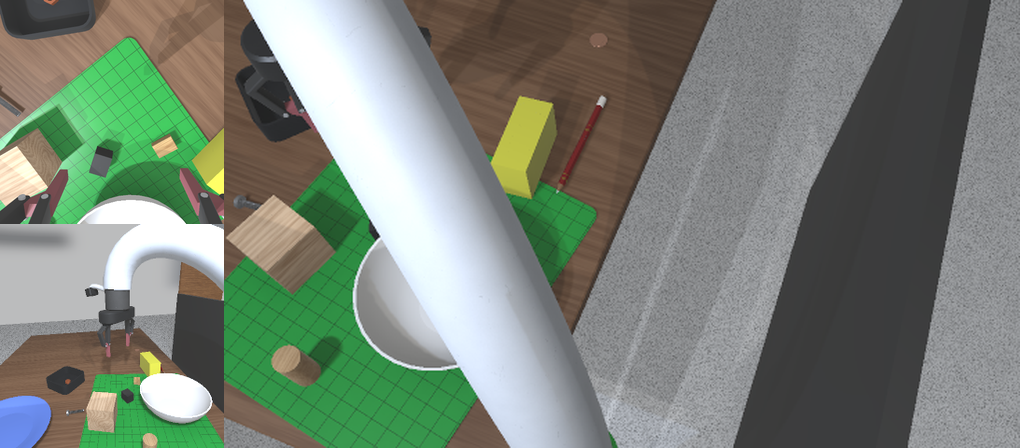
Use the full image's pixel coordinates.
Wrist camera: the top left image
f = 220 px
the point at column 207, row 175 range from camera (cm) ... 27.0
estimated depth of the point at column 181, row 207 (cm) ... 34.2
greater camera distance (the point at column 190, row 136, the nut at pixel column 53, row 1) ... point at column 190, row 136
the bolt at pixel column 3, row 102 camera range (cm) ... 30.4
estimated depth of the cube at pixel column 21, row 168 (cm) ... 26.6
